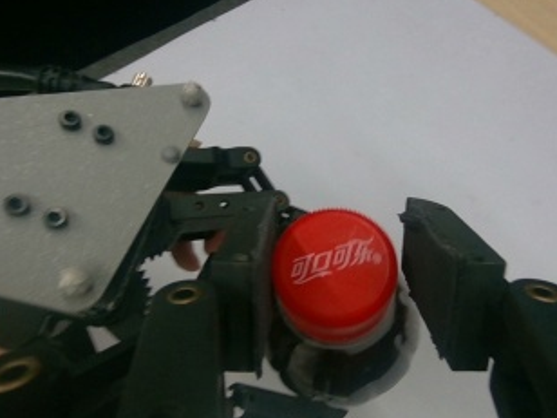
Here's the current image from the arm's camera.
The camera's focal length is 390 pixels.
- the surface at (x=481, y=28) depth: 391 mm
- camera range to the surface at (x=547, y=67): 358 mm
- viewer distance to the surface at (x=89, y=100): 92 mm
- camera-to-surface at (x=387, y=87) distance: 375 mm
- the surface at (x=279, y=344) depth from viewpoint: 135 mm
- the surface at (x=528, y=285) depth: 67 mm
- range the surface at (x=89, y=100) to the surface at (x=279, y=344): 94 mm
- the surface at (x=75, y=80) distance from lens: 115 mm
